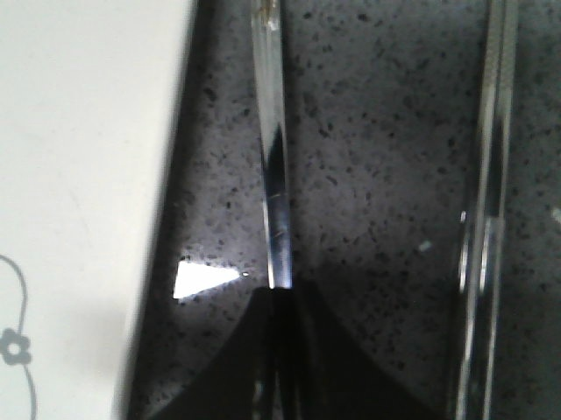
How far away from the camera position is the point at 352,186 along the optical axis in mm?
125

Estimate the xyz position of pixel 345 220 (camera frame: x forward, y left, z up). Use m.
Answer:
(0.125, -0.020, -0.006)

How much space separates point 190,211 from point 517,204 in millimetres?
93

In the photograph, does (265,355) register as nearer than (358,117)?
Yes

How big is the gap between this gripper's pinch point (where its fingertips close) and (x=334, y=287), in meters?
0.017

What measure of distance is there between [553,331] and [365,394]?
0.273 feet

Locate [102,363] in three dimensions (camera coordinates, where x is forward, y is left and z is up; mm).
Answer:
(129, 52, -49)

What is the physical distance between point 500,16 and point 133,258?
124mm

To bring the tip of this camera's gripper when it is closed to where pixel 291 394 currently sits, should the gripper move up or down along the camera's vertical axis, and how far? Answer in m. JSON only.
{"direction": "down", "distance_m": 0.020}

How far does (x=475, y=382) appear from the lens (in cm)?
12.2

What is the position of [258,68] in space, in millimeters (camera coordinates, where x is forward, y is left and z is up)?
(126, 6, 38)

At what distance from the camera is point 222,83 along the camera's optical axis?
127mm

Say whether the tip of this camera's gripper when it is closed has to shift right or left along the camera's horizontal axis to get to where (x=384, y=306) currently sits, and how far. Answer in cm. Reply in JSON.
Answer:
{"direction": "right", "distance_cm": 2.8}

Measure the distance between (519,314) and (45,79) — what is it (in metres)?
0.153

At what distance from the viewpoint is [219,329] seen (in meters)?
0.129

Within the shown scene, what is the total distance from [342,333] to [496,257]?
2.37 inches

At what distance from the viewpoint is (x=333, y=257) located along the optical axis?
4.94 inches

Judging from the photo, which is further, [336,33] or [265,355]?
[336,33]

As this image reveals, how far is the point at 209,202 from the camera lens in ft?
0.421

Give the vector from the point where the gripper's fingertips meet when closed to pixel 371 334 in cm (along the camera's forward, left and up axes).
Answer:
(0.9, -2.4, -0.7)

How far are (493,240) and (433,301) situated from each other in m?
0.024

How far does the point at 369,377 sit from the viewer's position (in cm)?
7.2

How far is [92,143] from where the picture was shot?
0.129 metres

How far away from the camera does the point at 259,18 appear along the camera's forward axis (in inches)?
4.96
